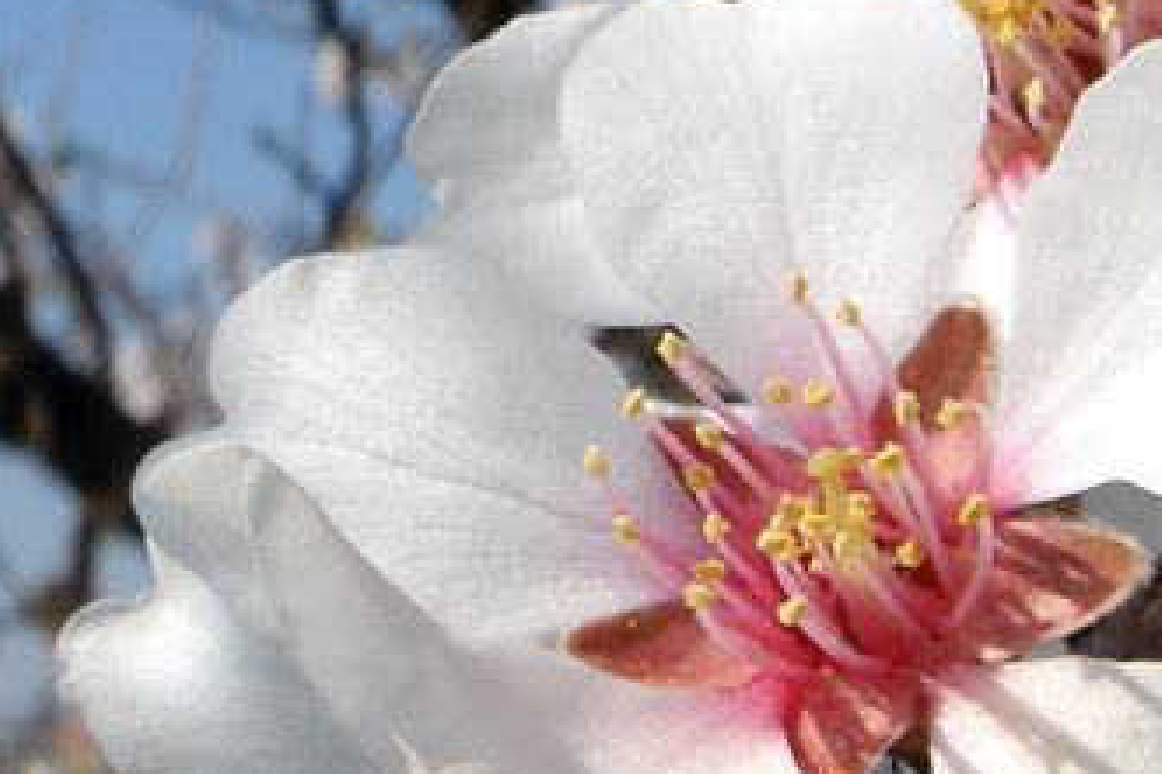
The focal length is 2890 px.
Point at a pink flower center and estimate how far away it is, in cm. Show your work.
Pixel: (841, 537)
Opposite edges: (638, 551), (1121, 537)
Apparent span = sqrt((1121 - 638)**2 + (551 - 537)**2) = 483 px
Real span ~ 1.5 cm
Distance from the camera = focal length * real span / apparent span = 2890 * 1.5 / 483 = 9.0 cm
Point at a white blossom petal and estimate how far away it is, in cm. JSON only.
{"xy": [565, 758], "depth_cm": 7.7}
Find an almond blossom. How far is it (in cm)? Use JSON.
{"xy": [887, 453], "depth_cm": 8.5}
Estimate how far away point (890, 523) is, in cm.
8.9
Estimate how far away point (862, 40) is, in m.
0.086
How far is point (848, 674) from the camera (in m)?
0.086
